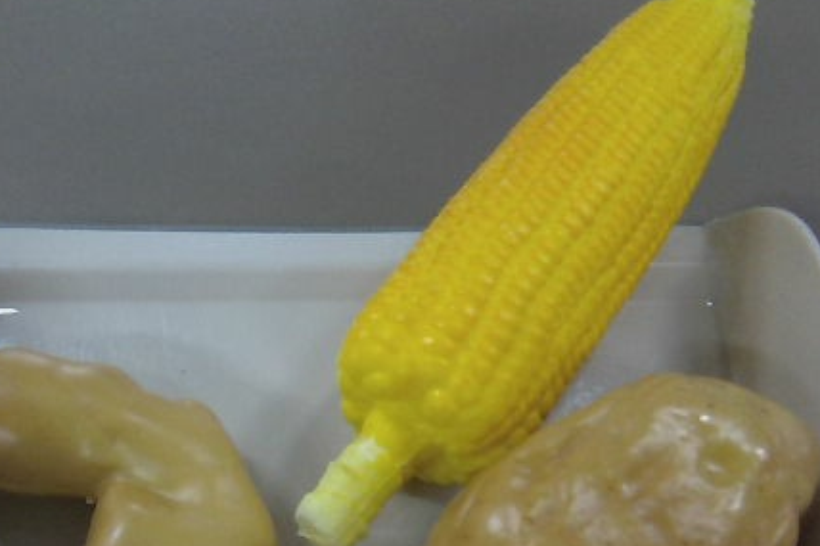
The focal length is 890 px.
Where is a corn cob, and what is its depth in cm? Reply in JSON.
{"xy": [458, 357], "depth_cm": 20.8}
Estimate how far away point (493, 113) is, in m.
0.32
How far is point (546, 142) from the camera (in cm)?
24.0
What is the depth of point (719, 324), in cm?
26.5
